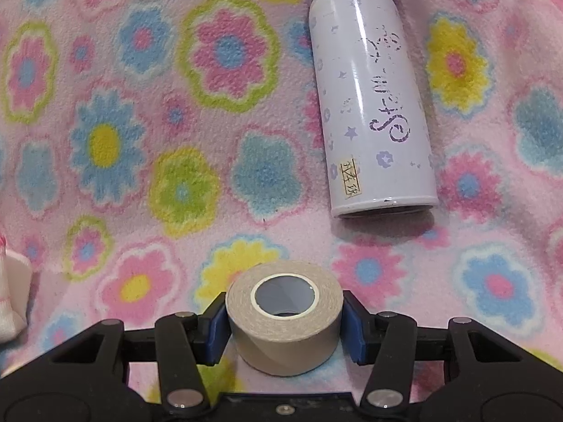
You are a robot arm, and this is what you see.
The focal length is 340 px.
Q: Would the purple bottle @ (370,99) need a longer hook than the tape roll @ (285,323) to pull it in to the camera?
A: yes
Q: Spin the picture a full turn in its own plane. Which side of the tape roll @ (285,323) is the purple bottle @ (370,99) on then, left or right?
A: right
Q: To give the tape roll @ (285,323) more sideways clearance from the purple bottle @ (370,99), which way should the tape roll @ (285,323) be slid in the image, right or left?
A: left
Q: If the photo were flipped upside down, which of the purple bottle @ (370,99) or the tape roll @ (285,323) would end up nearer the top edge?
A: the tape roll
